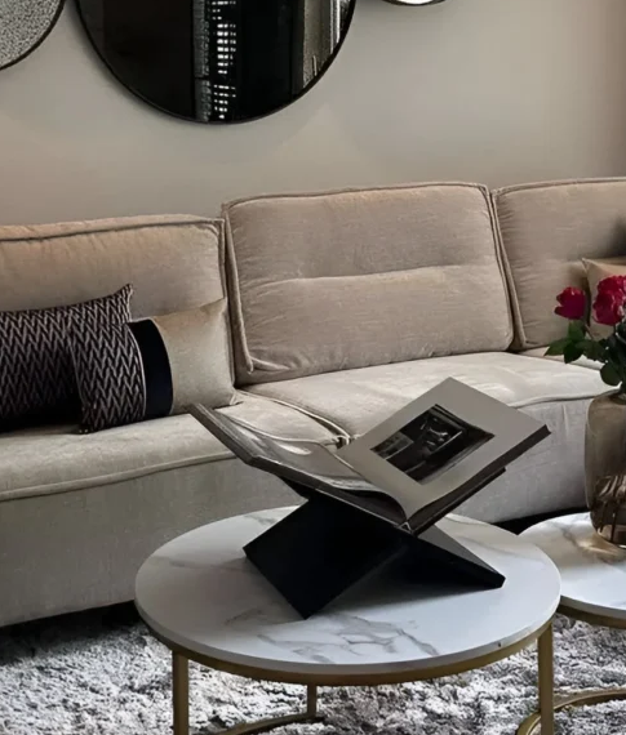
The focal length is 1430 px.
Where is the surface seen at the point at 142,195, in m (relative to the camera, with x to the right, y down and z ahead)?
(-0.49, -0.50, 4.13)

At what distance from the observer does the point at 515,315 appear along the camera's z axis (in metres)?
4.11

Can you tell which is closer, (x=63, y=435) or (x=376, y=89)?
(x=63, y=435)

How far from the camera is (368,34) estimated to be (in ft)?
14.3

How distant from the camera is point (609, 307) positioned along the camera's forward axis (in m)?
2.37

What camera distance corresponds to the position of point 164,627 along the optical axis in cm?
213

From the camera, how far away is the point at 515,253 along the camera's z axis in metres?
4.15

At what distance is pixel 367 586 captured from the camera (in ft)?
7.43

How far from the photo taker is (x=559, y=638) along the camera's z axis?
10.1 ft

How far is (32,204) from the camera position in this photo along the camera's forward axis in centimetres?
398

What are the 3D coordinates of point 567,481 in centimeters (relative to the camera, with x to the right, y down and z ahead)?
(63, 28, 353)

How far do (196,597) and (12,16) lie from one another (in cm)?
213

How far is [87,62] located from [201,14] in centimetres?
36

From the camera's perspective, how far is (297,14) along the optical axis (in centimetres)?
418

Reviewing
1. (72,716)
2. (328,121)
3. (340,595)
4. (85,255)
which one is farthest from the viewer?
(328,121)

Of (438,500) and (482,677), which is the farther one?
(482,677)

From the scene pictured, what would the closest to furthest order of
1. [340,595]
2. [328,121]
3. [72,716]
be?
[340,595], [72,716], [328,121]

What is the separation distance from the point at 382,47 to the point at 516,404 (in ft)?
4.78

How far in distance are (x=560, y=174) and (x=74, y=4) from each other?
1.81m

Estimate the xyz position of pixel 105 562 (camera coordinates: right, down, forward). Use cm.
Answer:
(-43, 40, 299)

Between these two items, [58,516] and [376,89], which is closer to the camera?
[58,516]

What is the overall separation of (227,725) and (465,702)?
1.48ft

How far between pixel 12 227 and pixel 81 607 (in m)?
1.01
